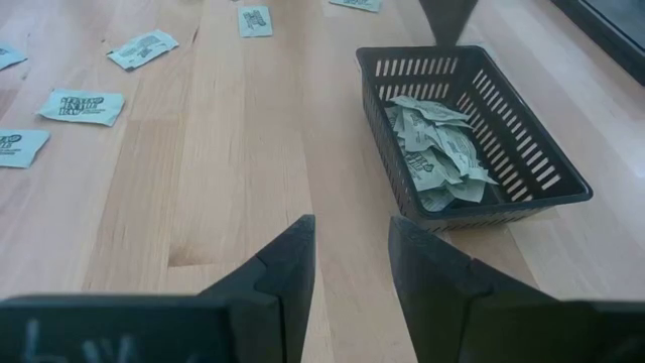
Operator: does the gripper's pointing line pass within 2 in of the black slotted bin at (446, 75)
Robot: No.
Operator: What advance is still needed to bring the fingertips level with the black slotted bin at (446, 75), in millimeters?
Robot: 206 mm.
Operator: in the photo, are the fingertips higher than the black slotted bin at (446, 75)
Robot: No.
